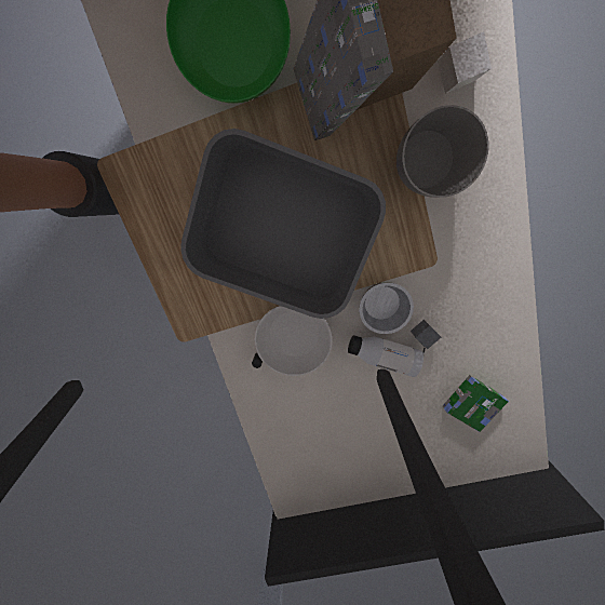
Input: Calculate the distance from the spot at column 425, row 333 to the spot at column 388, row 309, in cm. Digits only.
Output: 6.6
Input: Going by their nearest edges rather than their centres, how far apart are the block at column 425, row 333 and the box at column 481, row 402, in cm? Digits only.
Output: 10.3
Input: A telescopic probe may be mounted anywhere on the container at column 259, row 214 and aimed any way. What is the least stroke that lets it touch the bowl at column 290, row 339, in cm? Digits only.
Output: 0.8
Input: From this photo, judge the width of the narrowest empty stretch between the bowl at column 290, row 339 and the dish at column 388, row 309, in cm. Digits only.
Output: 4.9
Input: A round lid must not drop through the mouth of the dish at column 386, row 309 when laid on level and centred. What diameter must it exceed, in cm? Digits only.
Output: 7.2
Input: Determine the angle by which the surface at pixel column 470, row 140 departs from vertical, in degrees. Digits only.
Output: 8
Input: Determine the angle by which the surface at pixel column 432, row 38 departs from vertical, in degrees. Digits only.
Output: 90
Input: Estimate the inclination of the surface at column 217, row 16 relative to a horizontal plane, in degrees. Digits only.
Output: 0
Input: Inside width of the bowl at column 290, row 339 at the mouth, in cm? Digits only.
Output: 11.7
